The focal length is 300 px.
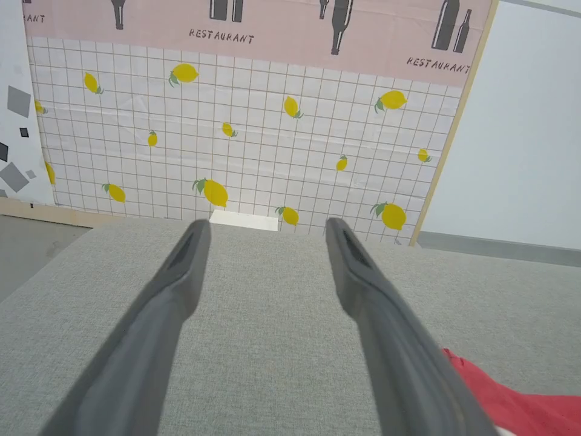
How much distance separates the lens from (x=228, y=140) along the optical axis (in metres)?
0.882

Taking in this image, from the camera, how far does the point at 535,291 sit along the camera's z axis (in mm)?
424

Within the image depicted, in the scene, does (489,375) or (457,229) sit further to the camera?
(457,229)

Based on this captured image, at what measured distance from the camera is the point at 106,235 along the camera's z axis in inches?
16.02

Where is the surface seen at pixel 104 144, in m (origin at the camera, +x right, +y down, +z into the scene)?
(-0.595, -0.237, 0.870)

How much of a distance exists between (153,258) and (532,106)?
127.8 cm

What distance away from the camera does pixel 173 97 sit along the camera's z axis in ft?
2.676

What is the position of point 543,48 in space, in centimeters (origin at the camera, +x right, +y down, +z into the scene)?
(80.0, -53.6, 96.4)

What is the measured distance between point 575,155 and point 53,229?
6.301 feet

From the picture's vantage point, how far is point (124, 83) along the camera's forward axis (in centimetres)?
78.9

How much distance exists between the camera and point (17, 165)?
0.888 meters

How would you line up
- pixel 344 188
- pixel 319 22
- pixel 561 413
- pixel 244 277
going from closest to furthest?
1. pixel 561 413
2. pixel 244 277
3. pixel 319 22
4. pixel 344 188

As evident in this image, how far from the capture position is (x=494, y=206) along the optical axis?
1207 mm

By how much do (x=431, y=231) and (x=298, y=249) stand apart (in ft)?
3.230

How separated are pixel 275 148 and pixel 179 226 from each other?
515mm

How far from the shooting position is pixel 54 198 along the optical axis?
95.1cm

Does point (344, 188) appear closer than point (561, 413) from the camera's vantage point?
No

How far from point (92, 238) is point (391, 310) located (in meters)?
0.449

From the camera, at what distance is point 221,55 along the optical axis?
774mm

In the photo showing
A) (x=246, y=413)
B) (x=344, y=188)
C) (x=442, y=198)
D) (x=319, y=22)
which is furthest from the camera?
(x=442, y=198)

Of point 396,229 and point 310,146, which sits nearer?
point 310,146

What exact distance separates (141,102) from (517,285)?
0.951 meters

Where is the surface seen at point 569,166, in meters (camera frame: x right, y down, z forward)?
(1.016, -0.190, 1.146)
